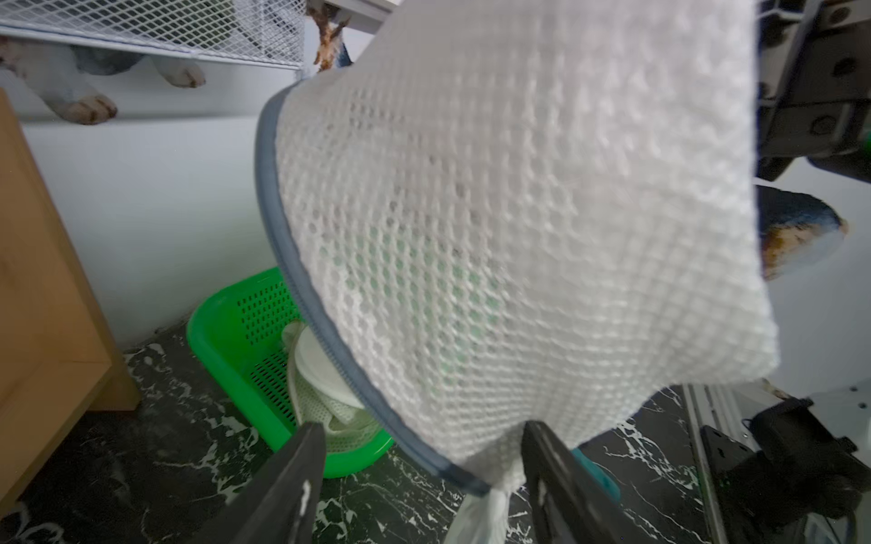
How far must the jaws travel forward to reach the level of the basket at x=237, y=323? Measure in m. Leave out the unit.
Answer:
0.246
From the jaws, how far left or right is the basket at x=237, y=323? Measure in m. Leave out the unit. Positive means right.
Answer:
-0.235
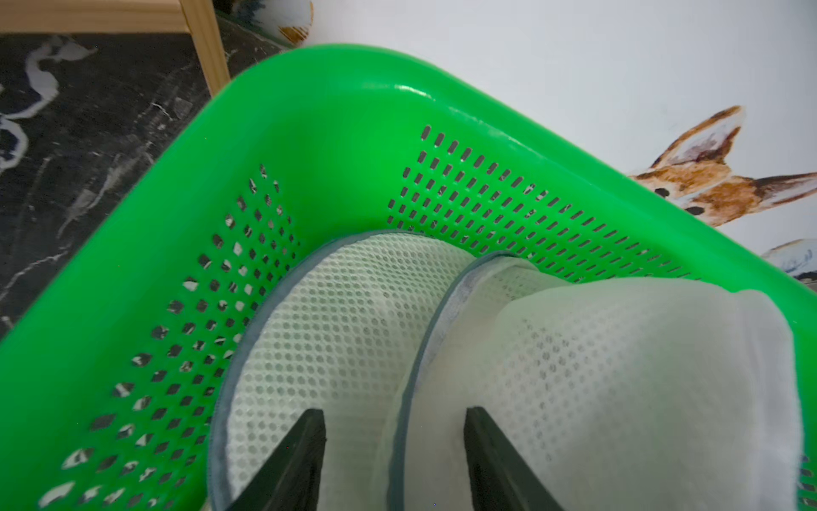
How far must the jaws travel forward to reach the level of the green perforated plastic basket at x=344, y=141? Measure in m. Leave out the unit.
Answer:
0.087
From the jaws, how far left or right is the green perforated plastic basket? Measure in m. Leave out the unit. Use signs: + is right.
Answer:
-0.027
